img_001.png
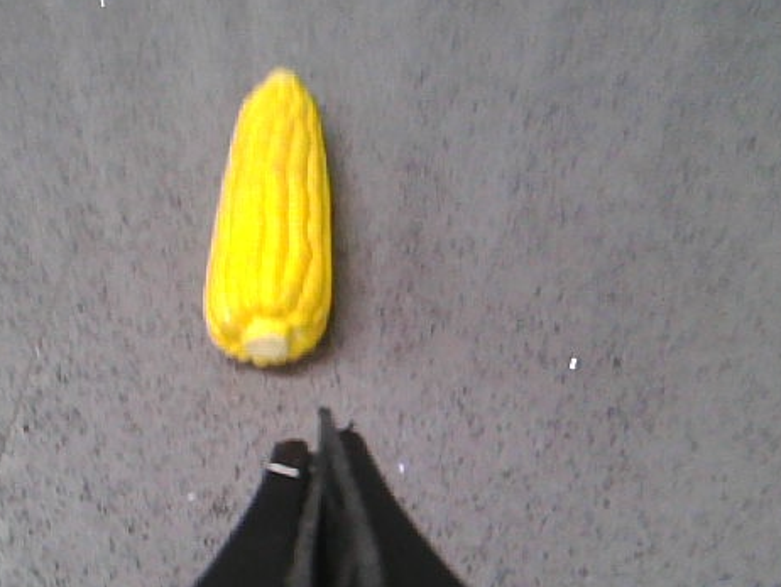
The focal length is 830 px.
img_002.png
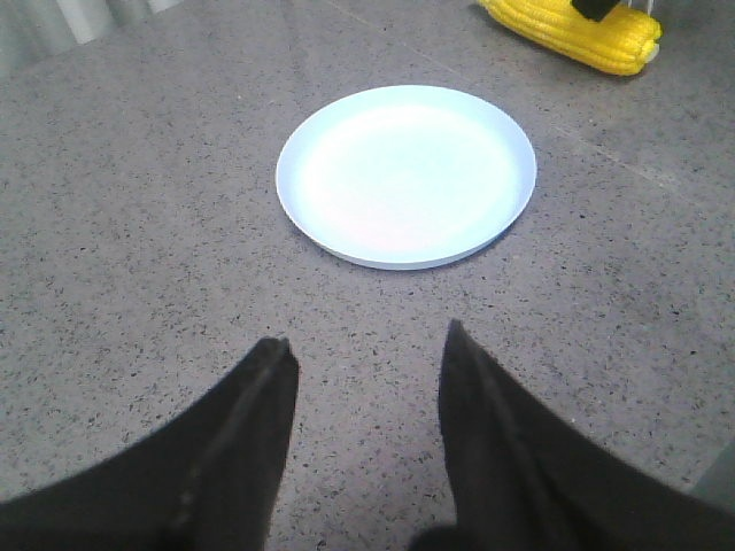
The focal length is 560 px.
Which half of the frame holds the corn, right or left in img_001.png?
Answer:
left
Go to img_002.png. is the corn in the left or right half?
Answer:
right
